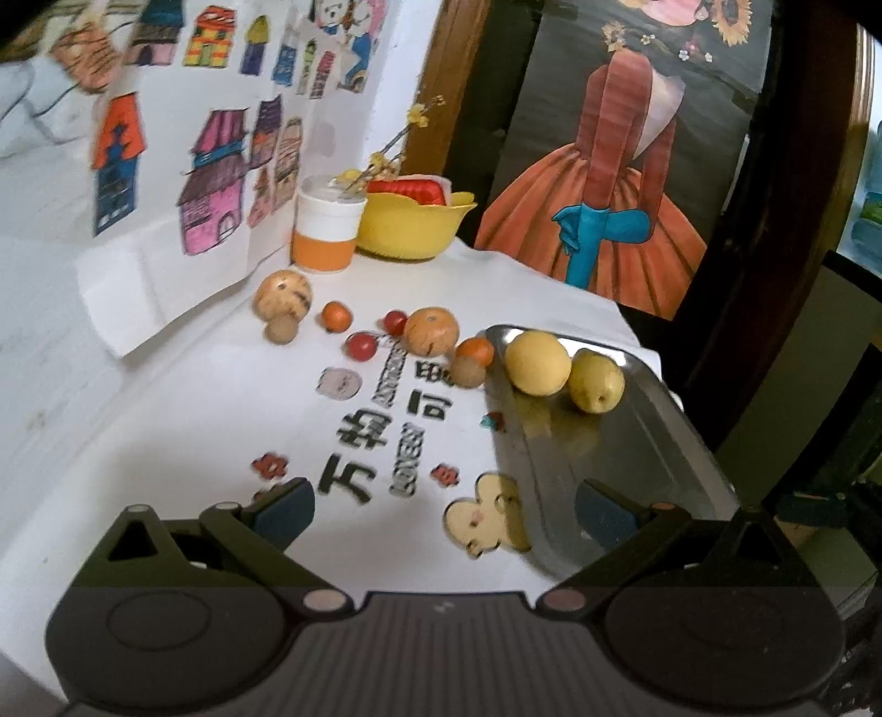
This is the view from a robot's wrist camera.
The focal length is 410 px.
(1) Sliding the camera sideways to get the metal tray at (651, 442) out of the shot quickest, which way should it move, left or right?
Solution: Left.
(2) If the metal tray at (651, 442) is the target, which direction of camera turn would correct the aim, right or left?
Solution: Right.
